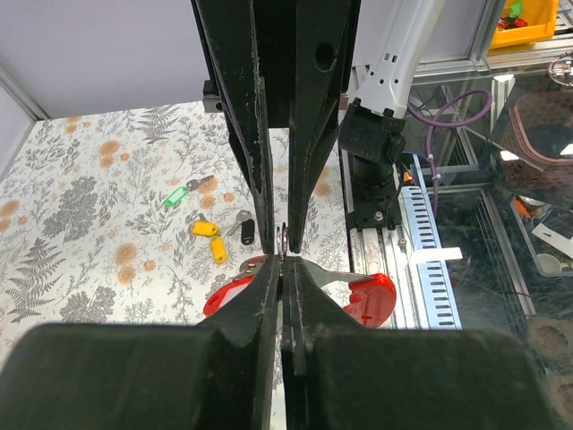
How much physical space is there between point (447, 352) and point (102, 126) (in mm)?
890

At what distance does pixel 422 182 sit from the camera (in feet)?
1.890

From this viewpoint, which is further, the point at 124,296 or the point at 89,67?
the point at 89,67

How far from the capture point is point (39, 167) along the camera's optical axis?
0.731 m

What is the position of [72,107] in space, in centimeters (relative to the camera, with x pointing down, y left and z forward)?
(-27.6, 53.6, 85.1)

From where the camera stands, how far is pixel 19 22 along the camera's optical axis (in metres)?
0.684

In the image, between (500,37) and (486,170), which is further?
(500,37)

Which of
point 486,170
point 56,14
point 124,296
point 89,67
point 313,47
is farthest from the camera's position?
point 89,67

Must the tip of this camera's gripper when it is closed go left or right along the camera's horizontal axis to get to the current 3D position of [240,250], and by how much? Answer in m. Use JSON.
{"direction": "left", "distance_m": 0.073}

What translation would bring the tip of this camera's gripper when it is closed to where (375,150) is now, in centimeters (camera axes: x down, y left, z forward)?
(-11.2, -12.0, 31.9)

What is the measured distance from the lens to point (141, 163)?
69.2cm

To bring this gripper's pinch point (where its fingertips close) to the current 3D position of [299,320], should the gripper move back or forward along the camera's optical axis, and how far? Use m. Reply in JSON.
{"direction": "back", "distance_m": 0.070}

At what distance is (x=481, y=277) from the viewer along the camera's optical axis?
0.474m

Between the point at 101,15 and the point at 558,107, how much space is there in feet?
2.884

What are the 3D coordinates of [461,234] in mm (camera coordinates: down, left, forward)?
(22, -256, 515)

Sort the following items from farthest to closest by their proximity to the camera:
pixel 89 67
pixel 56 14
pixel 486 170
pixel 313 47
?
pixel 89 67 → pixel 56 14 → pixel 486 170 → pixel 313 47

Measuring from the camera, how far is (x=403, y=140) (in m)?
0.473

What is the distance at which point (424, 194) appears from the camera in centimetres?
56.1

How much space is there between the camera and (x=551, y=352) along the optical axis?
41.3cm

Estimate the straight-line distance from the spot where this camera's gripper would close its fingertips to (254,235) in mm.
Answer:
416

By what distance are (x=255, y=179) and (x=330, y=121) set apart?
0.185ft

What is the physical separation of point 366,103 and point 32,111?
2.693 feet

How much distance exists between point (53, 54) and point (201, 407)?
94.1 cm

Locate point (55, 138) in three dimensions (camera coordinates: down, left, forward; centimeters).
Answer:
(-18.4, 52.6, 77.8)

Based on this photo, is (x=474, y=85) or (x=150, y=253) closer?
(x=150, y=253)

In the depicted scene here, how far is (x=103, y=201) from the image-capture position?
2.134 ft

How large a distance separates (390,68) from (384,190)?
0.192 m
